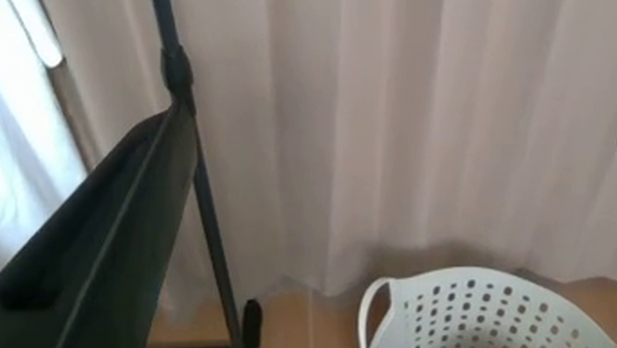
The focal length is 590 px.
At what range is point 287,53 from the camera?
36.38 inches

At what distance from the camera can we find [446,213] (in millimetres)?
1180

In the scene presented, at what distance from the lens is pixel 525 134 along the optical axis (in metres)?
1.056

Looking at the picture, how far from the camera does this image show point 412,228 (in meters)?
1.195

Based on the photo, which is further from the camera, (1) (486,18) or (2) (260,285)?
(2) (260,285)

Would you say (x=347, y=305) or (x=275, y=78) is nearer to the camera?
(x=275, y=78)

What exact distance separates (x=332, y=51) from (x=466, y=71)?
0.227 metres

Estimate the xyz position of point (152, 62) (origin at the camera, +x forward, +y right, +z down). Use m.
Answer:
(0.928, -0.240, -0.175)

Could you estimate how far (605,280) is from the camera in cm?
142.3

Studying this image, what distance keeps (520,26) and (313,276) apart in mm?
720

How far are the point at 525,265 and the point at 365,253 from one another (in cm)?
40.7

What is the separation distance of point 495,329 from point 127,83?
82.0 cm

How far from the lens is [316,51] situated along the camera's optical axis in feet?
2.978

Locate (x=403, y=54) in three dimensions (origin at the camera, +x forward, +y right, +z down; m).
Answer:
(0.913, 0.153, -0.190)

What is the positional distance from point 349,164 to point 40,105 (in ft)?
1.654

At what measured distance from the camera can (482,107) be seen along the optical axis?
1.001 meters

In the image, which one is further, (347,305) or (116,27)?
(347,305)

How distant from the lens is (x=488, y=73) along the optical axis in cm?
94.6

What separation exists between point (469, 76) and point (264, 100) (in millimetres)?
350

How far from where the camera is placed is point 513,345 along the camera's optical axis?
3.705 ft

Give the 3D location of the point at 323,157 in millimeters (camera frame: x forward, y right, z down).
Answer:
(1050, 31, -29)
